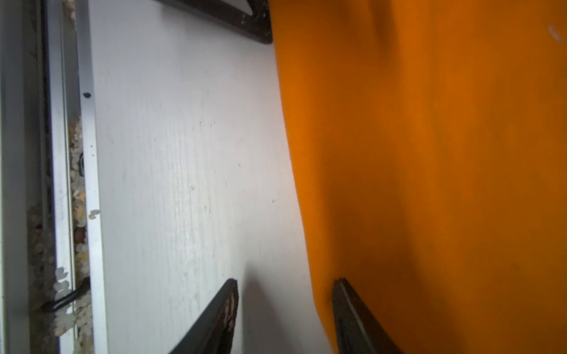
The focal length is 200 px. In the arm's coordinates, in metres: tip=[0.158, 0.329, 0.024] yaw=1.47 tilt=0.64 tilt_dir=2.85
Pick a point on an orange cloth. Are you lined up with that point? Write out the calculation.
Orange cloth: at (424, 89)
Where the gripper would land if lowered vertically: (280, 277)
Offset right in the picture ≈ 0.078 m
Offset up in the picture ≈ 0.097 m
Picture right, in the arm's axes = (cos(yaw), sin(yaw)) = (cos(1.47), sin(1.47)) = (0.101, 0.995)
Picture up, in the arm's axes = (-sin(yaw), cos(yaw)) = (-0.995, 0.101)
Move = offset right × picture right + offset up × picture up = 0.078 × (0.101, 0.995) + 0.097 × (-0.995, 0.101) = (-0.089, 0.087) m
Goal = tip + move = (0.158, 0.329) + (-0.089, 0.087) = (0.069, 0.416) m
Length of the move = √((-0.089)² + 0.087²) = 0.124 m
Lined up (within 0.02 m)? 0.124 ≥ 0.02, so no
